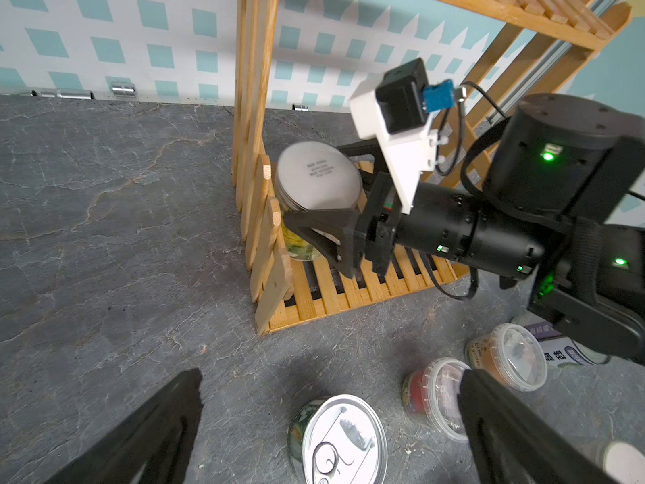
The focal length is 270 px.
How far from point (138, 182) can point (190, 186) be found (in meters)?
0.06

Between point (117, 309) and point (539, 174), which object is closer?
point (539, 174)

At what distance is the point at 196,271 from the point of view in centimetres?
30.9

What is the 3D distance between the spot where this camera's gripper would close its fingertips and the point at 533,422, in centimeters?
5.9

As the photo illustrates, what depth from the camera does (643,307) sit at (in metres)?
0.16

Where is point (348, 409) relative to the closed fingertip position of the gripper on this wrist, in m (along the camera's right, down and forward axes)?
(0.021, 0.090, 0.144)

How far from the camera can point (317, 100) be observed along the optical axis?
0.53 m

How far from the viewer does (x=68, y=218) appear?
0.959 feet

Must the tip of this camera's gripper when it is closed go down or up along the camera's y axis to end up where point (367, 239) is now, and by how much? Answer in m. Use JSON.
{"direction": "up", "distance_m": 0.050}

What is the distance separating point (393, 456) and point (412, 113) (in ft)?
1.03

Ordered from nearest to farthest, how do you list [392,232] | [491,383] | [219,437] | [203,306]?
1. [491,383]
2. [392,232]
3. [219,437]
4. [203,306]

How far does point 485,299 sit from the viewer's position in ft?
1.39

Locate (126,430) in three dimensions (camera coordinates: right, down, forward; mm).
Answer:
(-50, 45, 72)

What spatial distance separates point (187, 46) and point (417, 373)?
19.74 inches

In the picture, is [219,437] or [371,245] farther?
[219,437]

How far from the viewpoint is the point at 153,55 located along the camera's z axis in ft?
1.23

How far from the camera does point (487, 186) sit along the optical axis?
7.57 inches

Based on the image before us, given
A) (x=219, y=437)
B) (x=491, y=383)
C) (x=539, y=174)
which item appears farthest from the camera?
(x=219, y=437)

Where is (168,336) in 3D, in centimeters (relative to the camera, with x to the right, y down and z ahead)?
(-15.3, 8.8, 27.5)

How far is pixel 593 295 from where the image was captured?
0.17 metres

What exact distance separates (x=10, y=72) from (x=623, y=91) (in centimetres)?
100.6

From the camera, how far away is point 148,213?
319 mm

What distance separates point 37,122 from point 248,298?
0.32 metres

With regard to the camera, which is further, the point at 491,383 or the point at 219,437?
the point at 219,437

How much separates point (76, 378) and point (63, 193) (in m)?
0.18

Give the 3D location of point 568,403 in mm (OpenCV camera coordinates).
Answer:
(353, 217, 387)

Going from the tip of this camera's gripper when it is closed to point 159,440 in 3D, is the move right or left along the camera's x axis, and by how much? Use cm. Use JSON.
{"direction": "left", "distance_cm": 4.9}
